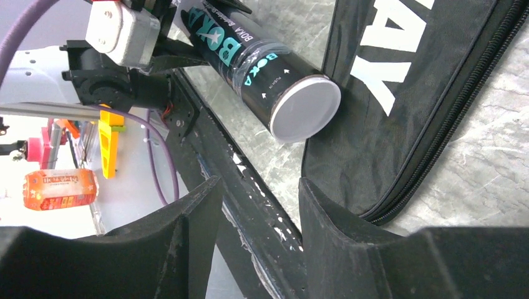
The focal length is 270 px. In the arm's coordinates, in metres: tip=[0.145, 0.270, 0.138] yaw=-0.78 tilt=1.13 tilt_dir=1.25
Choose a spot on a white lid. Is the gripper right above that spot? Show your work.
White lid: pixel (304, 112)
Going straight down, the gripper lands at: (353, 177)
Offset right in the image ≈ -0.022 m
Offset up in the image ≈ 0.053 m
Image right, in the arm's axes = (cos(yaw), sin(yaw)) = (cos(-0.78), sin(-0.78)) = (0.711, -0.703)
Image up, in the arm's axes = (-sin(yaw), cos(yaw)) = (0.703, 0.711)
Move = offset right × image right + offset up × image up = -0.022 × (0.711, -0.703) + 0.053 × (0.703, 0.711) = (0.022, 0.053) m
Goal = tip + move = (0.145, 0.270) + (0.022, 0.053) = (0.167, 0.323) m
Distance to move = √(0.022² + 0.053²) = 0.057 m
Lined up (within 0.02 m)? 0.057 ≥ 0.02, so no
